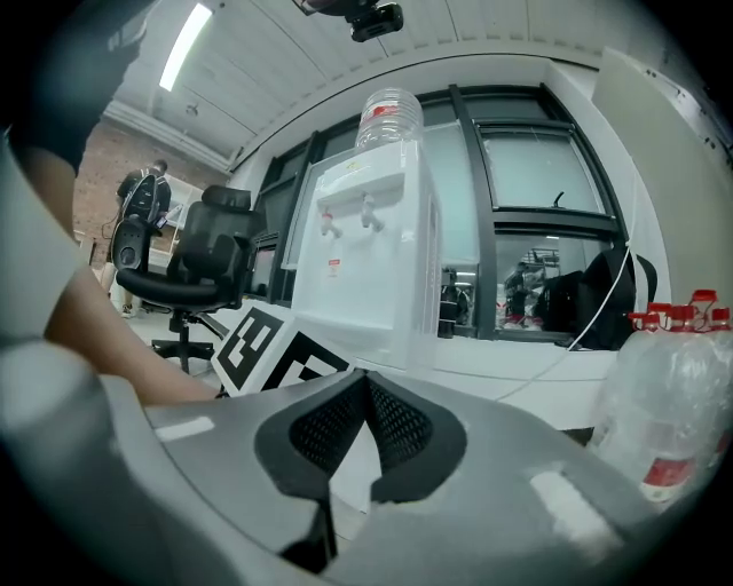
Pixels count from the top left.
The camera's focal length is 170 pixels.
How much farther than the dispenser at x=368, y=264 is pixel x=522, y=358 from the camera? 145 mm
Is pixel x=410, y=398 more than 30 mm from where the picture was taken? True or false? true
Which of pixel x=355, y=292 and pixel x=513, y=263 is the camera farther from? pixel x=513, y=263
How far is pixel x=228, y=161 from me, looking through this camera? 2035 mm
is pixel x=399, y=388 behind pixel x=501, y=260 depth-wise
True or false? false
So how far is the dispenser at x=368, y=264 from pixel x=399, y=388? 282 mm
